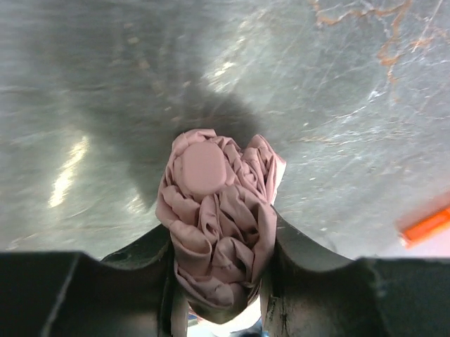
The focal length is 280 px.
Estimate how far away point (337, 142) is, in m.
0.171
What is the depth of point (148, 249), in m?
0.081
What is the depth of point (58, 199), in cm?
11.8
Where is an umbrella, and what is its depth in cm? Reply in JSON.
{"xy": [214, 210], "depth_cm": 9.4}
